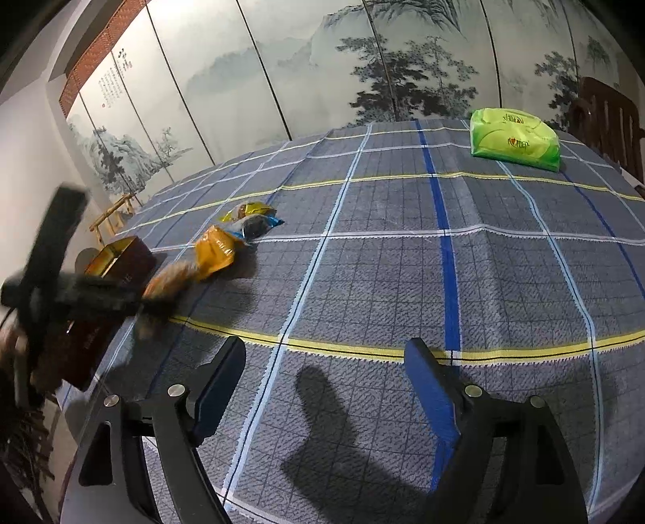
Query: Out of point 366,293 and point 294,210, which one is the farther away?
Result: point 294,210
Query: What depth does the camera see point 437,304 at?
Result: 14.2 cm
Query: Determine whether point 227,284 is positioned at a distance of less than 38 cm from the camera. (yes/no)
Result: yes
